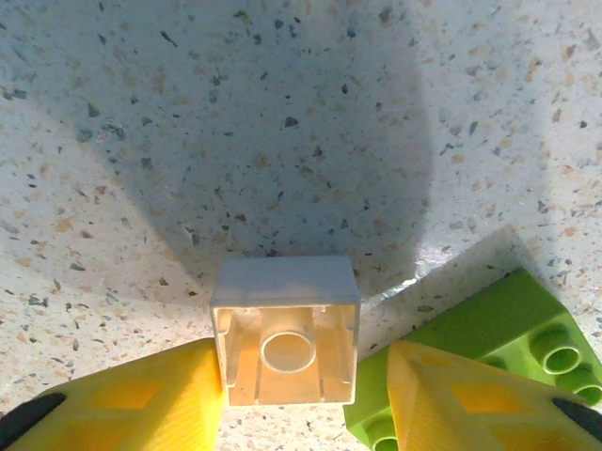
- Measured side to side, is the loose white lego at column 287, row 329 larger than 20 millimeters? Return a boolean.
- true
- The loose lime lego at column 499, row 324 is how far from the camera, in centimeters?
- The depth is 9.2 centimeters.
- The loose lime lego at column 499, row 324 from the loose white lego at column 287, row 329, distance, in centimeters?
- It's about 5.4 centimeters.
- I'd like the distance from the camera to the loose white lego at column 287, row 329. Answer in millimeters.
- Roughly 82 millimeters from the viewpoint.
